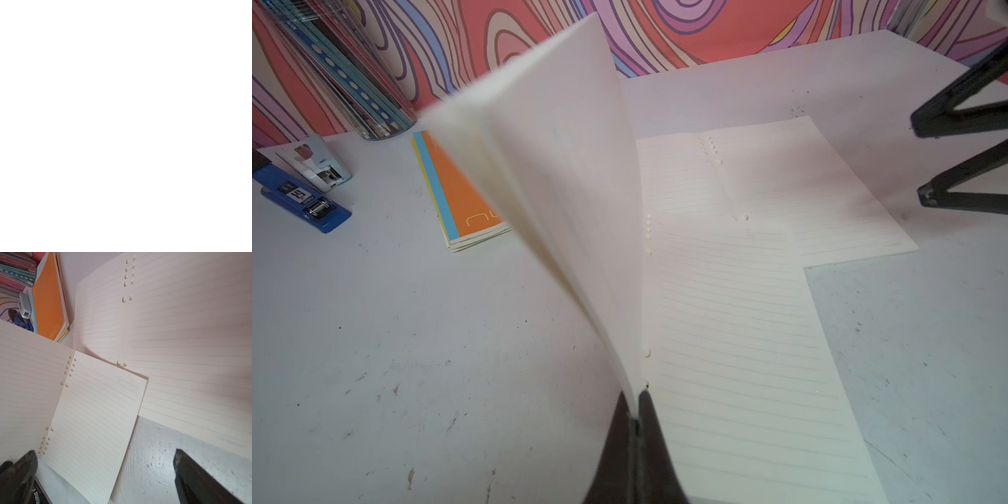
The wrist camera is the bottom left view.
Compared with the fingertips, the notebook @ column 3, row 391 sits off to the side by 6.3 inches left.
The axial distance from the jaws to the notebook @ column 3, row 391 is 4.7 inches.
